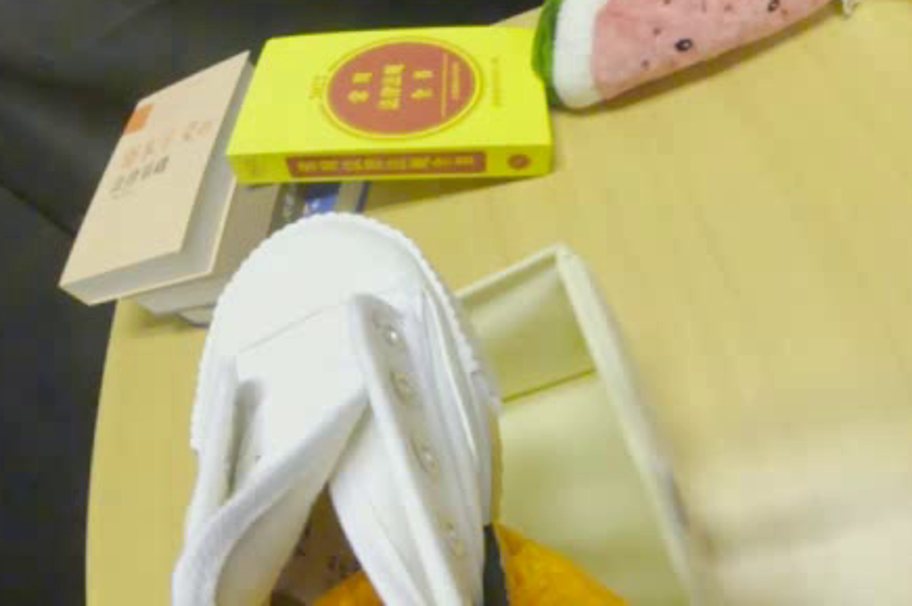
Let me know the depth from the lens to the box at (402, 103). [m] The depth is 0.549 meters.
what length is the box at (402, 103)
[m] About 0.261 meters.
